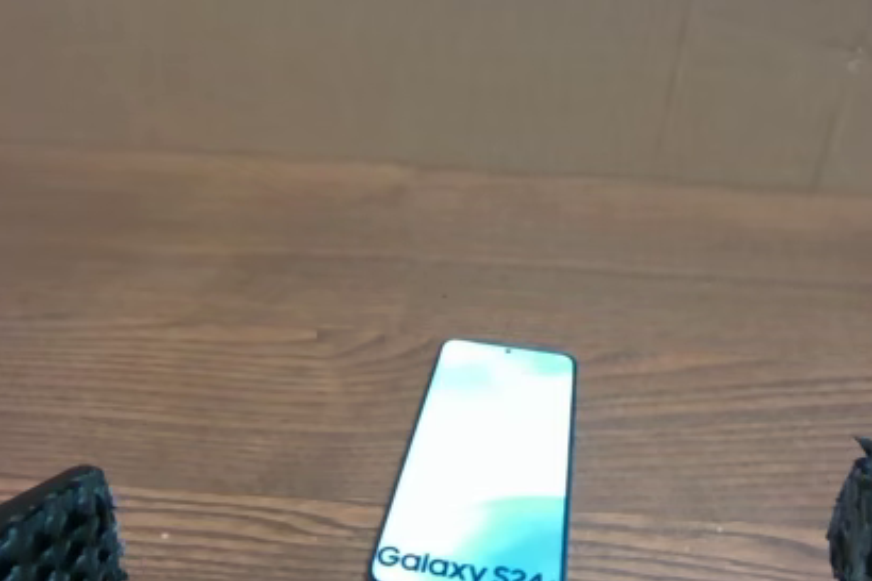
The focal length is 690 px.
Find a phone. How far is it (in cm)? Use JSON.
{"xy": [468, 552], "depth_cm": 27.1}
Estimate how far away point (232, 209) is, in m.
0.530
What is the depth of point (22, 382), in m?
0.353
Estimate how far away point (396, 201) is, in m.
0.554
